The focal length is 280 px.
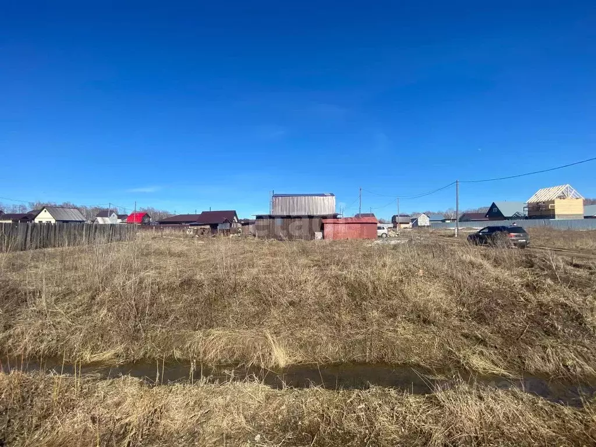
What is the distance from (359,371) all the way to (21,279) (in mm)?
10576

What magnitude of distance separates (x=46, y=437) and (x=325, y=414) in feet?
9.67

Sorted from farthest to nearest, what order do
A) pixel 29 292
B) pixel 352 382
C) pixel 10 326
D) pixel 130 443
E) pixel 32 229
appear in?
pixel 32 229
pixel 29 292
pixel 10 326
pixel 352 382
pixel 130 443

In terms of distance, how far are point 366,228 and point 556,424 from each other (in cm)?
2650

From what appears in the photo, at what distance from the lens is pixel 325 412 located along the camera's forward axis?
136 inches

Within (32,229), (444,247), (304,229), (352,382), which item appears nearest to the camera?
(352,382)

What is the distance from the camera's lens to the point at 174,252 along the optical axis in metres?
15.7

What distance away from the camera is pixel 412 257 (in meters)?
9.98

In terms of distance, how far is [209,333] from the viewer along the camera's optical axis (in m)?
6.32

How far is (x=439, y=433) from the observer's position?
302 cm

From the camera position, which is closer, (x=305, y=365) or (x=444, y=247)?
(x=305, y=365)

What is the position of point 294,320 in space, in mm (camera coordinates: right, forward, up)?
(-90, 6781, -2310)

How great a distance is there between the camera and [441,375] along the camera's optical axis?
5074mm

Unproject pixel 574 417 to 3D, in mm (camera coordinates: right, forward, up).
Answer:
(3234, 3324, -2262)

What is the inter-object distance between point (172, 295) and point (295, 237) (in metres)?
21.0

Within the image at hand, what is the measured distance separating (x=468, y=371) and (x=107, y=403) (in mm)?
5829

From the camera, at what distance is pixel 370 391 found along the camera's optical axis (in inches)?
158

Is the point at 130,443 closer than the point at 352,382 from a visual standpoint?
Yes

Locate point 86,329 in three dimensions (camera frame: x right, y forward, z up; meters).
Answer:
(-4.69, 6.30, -2.34)

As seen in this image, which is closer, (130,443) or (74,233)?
(130,443)

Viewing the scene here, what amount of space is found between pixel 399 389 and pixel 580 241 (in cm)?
2525

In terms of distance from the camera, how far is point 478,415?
10.5 feet

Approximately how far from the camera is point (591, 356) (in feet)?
17.2
